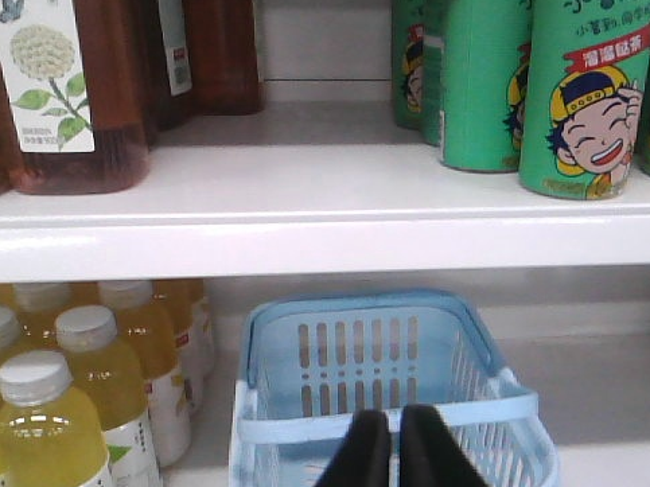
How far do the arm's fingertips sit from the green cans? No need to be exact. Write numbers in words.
twelve inches
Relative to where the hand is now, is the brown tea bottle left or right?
left
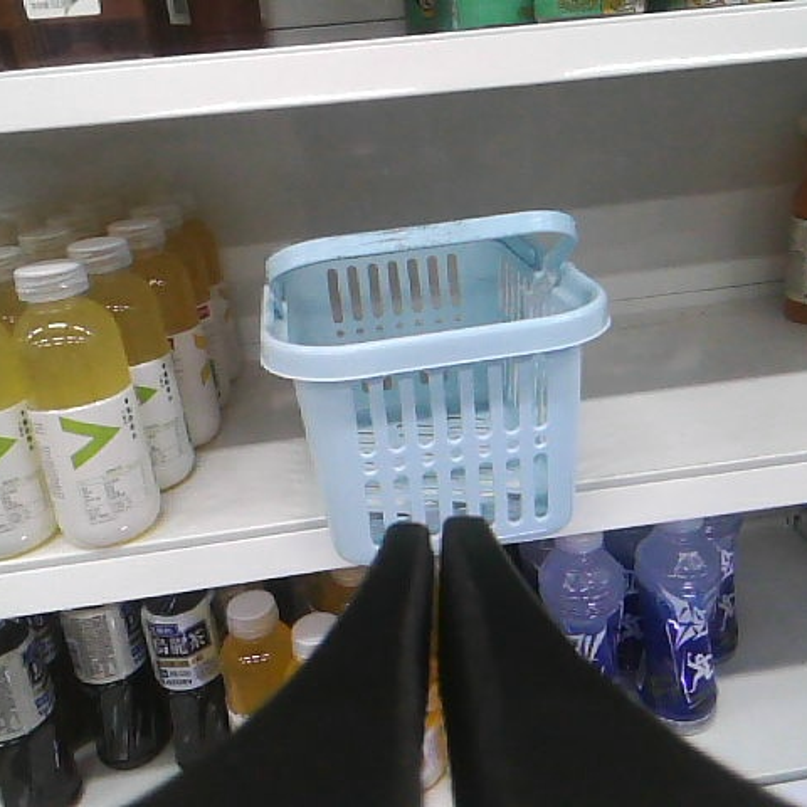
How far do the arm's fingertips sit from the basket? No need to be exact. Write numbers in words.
thirteen inches
